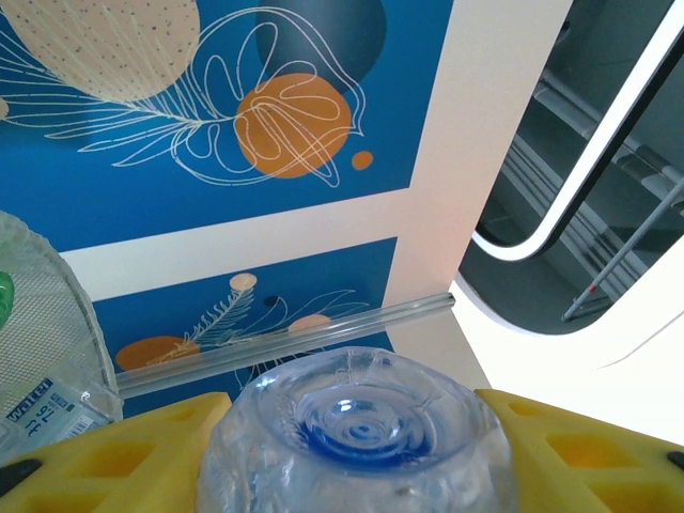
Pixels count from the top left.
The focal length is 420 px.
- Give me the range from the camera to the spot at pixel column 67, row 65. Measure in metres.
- I'd estimate 0.426 m.
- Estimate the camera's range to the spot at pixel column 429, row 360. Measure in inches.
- Somewhere near 38.4 in.
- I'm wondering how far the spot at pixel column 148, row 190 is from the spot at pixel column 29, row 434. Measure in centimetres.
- 33.1 cm
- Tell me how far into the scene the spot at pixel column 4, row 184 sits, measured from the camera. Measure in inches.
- Approximately 19.5 in.
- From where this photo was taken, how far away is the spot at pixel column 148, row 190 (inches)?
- About 22.4 in from the camera.
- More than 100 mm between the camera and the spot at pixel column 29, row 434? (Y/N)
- Y
